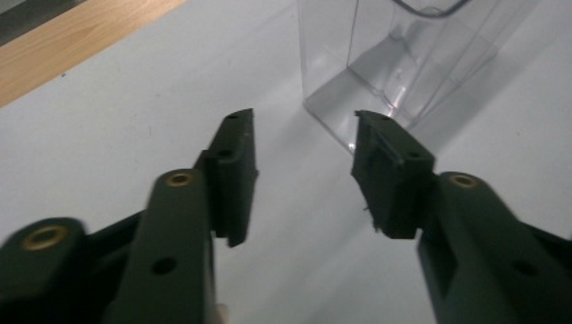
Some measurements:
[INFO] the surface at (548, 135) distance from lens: 0.166 meters.
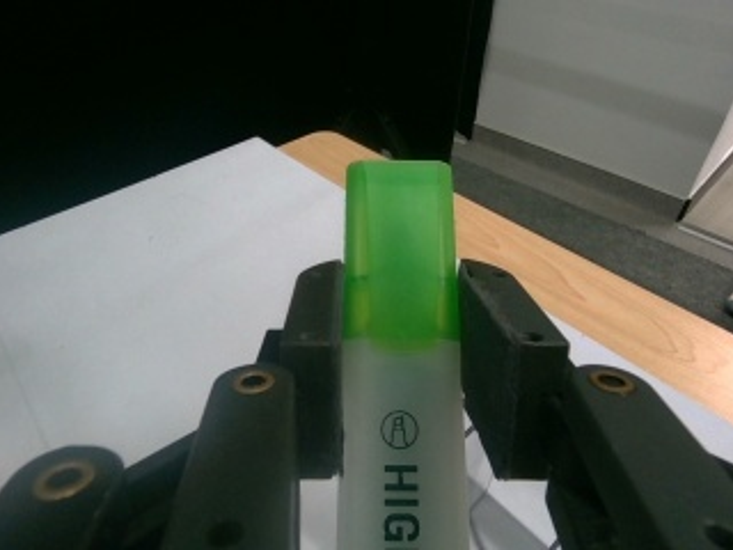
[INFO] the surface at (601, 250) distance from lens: 1.470 meters.
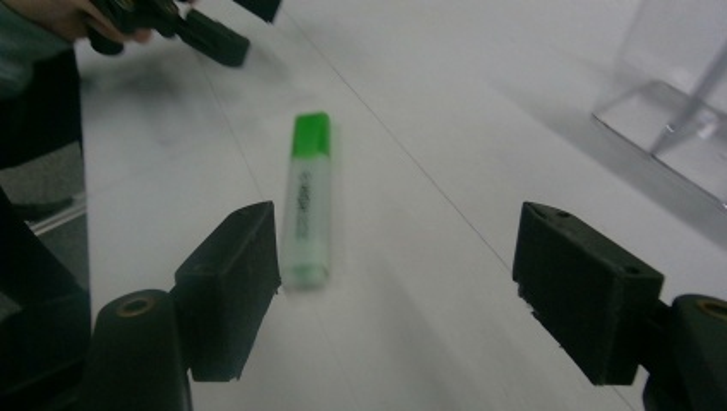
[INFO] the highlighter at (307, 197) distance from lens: 0.206 meters.
